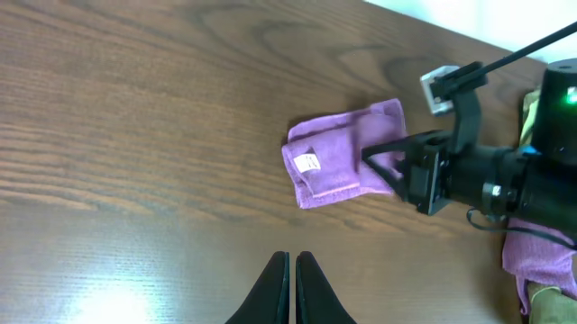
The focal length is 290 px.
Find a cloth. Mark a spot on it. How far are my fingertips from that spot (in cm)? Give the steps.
Where the fingertips would meet: pixel (287, 266), depth ≈ 9.5 cm
Cloth: pixel (343, 166), depth ≈ 39.7 cm
Forward = object depth − fingertip depth = 39.7 − 9.5 = 30.2 cm
Right of the fingertips ≈ 7.2 cm
Down from the fingertips ≈ -2.8 cm
Total distance = √(forward² + right² + down²) = √(30.2² + 7.2² + (-2.8)²) = 31.2 cm
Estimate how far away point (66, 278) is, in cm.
30.2
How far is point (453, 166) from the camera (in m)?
0.253
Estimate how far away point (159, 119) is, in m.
0.346
